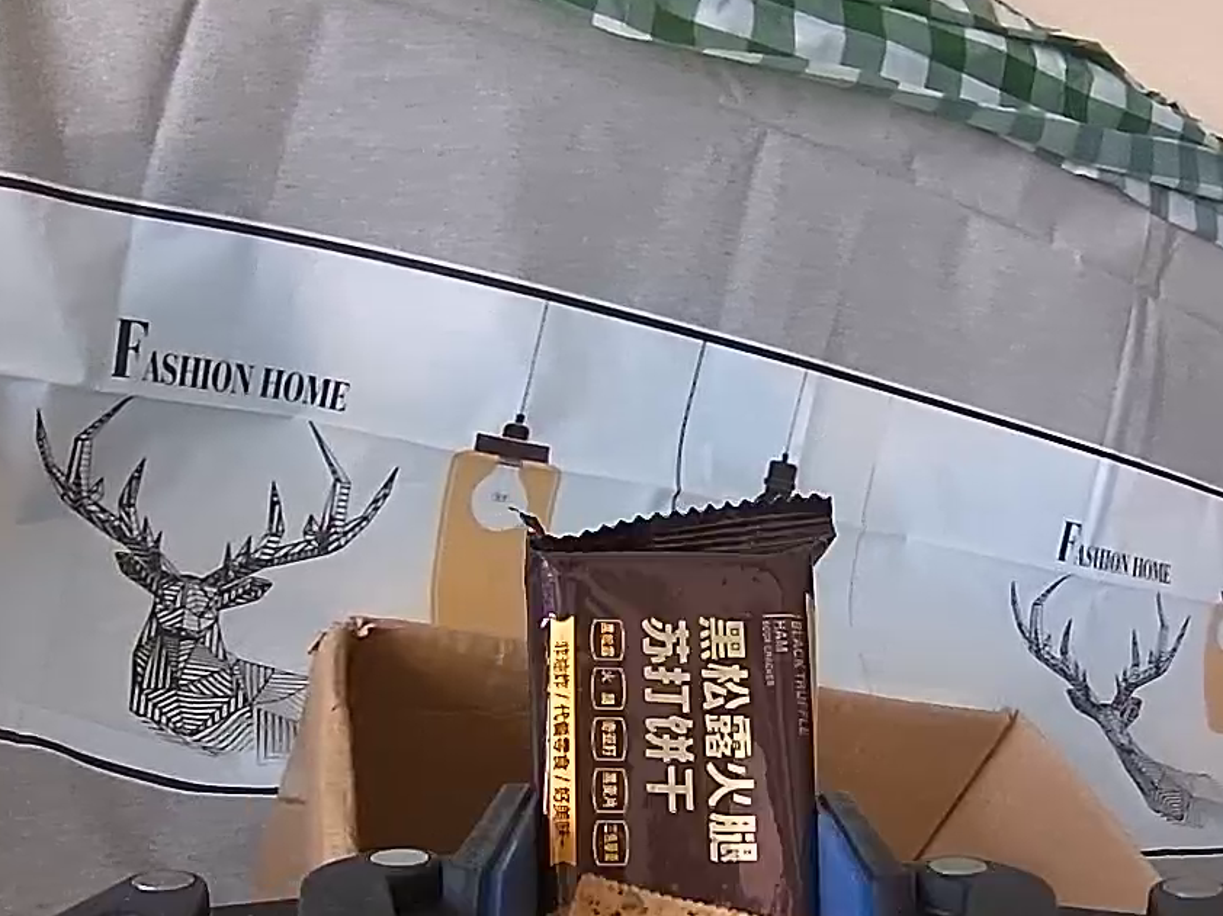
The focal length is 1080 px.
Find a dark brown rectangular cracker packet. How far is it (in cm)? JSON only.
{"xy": [671, 627], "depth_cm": 15.3}
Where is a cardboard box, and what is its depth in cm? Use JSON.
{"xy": [413, 733], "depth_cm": 33.5}
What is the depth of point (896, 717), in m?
0.40
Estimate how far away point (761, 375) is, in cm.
61.8
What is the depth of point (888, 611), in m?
0.68
